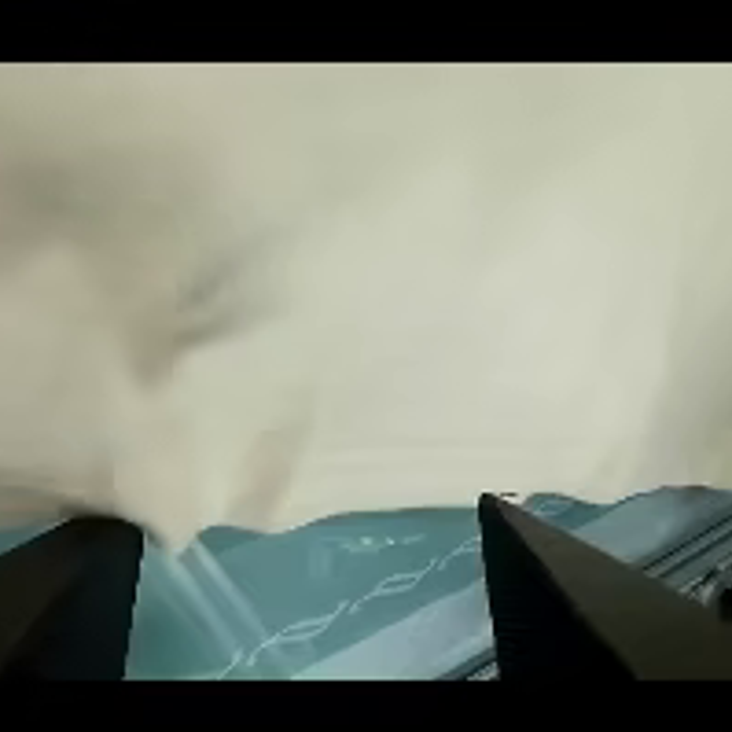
Between point (314, 586) and point (178, 594), the one that lies farther from the camera is point (314, 586).
Out of point (410, 634) and point (163, 630), closest to the camera is point (163, 630).
The range from the camera to point (395, 649) is 27.3 cm.
The depth of point (237, 623) is 21.8 cm.
Going straight from point (237, 623) to point (336, 634) covers 4.0 cm.
The distance between the camera and point (336, 634) comes out to 24.8 cm.
In the real scene, point (178, 594) and point (395, 649) are separated by 9.7 cm, point to point.
Point (163, 630) and point (314, 586) are 4.4 cm apart.
